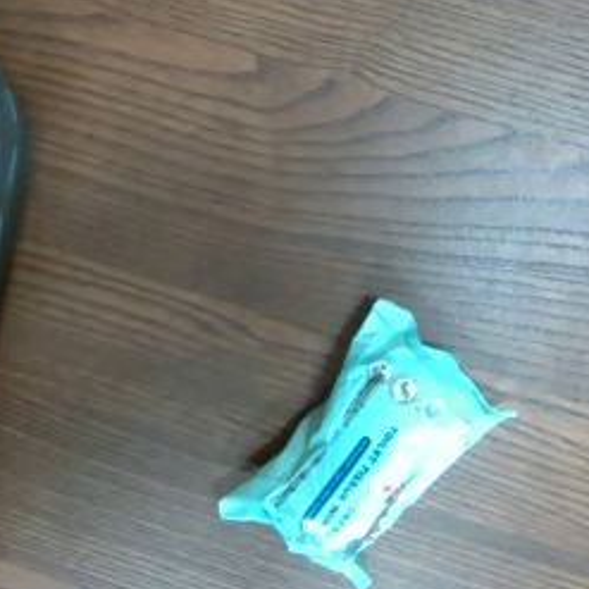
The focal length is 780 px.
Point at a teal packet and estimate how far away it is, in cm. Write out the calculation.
Position in the image: (404, 416)
Endpoints: (294, 552), (449, 353)
Apparent size = √((449 − 294)² + (552 − 353)²) = 252 px
True size ≈ 11.7 cm
Distance from the camera = focal length × true size ÷ apparent size = 780 × 11.7 ÷ 252 = 36.2 cm
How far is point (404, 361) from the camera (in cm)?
36.2
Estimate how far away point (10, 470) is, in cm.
39.9
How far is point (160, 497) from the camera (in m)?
0.396
